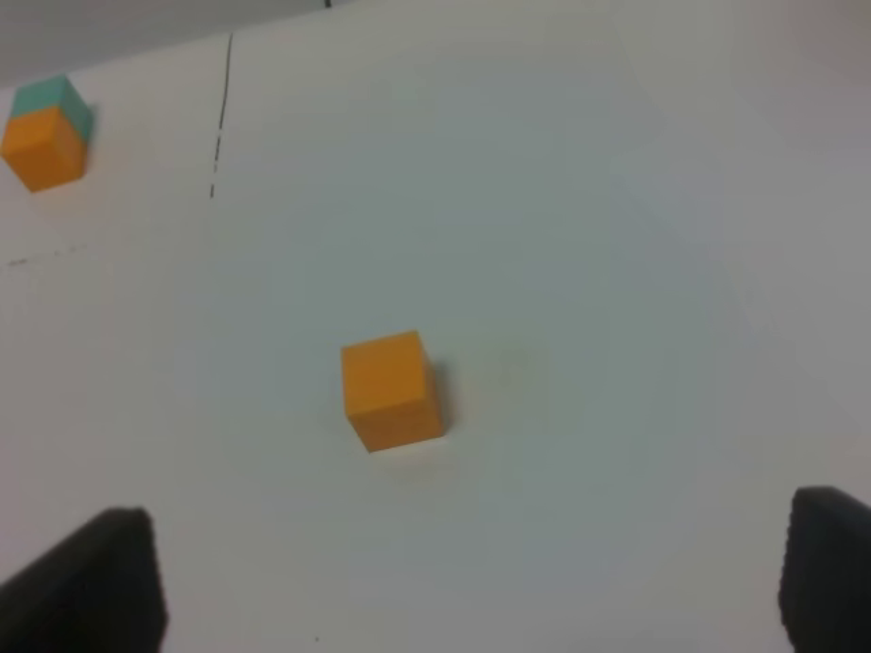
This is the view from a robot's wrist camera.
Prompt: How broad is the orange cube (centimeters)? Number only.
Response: 4

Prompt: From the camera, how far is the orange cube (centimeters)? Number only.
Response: 38

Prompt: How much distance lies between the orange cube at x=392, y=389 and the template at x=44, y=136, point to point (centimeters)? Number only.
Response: 37

